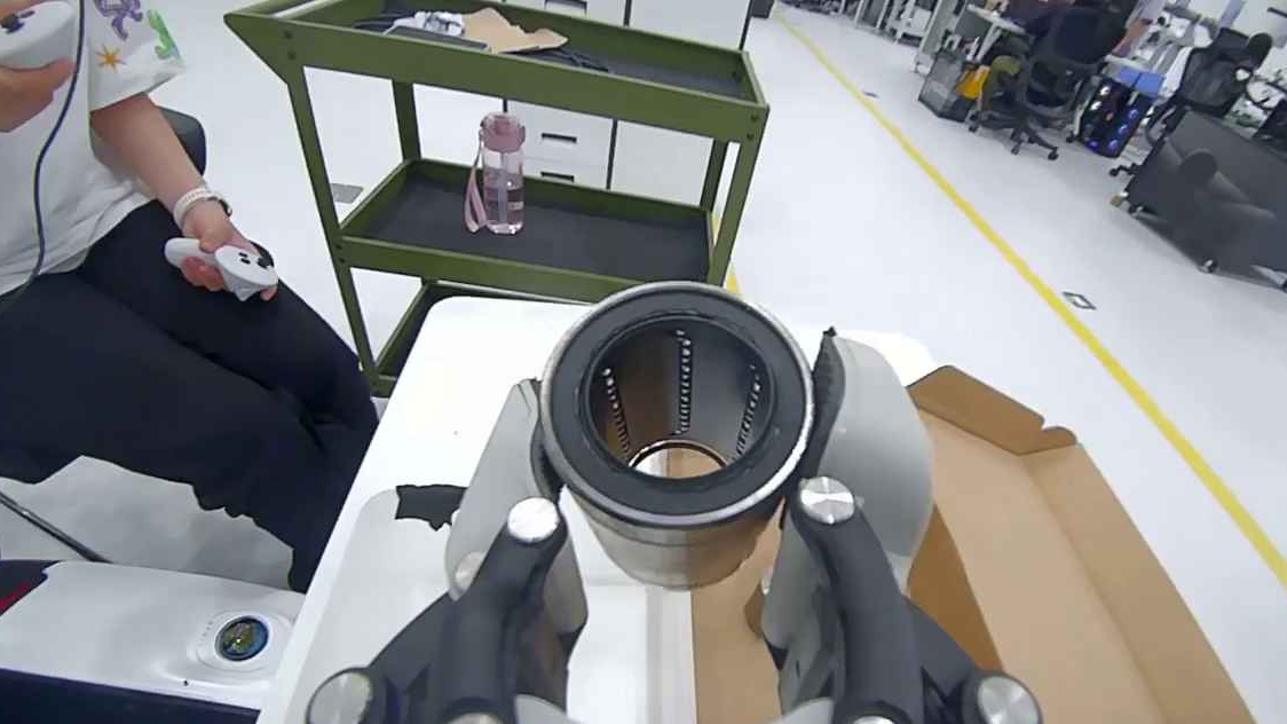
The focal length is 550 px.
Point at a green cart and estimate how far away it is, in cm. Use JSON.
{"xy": [583, 245], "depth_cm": 104.6}
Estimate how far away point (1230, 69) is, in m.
2.797
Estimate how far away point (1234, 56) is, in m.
2.777
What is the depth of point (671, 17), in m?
1.419
